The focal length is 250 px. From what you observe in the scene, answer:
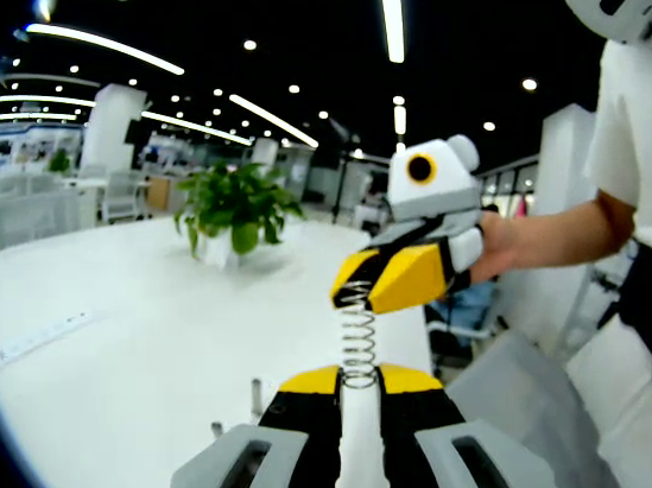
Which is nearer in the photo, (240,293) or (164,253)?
(240,293)

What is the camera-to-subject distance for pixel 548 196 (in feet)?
6.210

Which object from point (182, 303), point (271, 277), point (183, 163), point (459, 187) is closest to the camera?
point (459, 187)

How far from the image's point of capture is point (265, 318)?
1.554 feet

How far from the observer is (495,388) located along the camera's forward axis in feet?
0.755

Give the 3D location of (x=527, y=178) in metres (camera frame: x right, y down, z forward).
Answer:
(3.355, -1.138, 3.137)

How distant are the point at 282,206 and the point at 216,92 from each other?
17.041 feet

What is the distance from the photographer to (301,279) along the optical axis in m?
0.710

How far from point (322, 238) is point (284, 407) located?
4.065 ft

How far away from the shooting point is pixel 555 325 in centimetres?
133.6

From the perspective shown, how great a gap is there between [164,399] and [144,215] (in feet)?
10.664

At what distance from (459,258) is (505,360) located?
0.811ft

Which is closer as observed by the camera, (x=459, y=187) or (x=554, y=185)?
(x=459, y=187)

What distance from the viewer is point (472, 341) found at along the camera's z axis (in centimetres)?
101.9

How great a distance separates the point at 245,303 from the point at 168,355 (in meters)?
0.230

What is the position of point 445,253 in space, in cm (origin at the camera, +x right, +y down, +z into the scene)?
(6.6, 0.5, 12.8)

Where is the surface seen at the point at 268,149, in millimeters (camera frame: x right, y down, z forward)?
(-1380, -2225, 5560)

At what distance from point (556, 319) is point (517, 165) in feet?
11.741

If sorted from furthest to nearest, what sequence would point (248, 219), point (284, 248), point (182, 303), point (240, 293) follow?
point (284, 248) > point (248, 219) > point (240, 293) > point (182, 303)

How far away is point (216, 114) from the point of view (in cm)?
525.2

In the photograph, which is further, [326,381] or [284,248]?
[284,248]

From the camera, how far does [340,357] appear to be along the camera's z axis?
0.396 metres

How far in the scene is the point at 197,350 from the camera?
13.04 inches
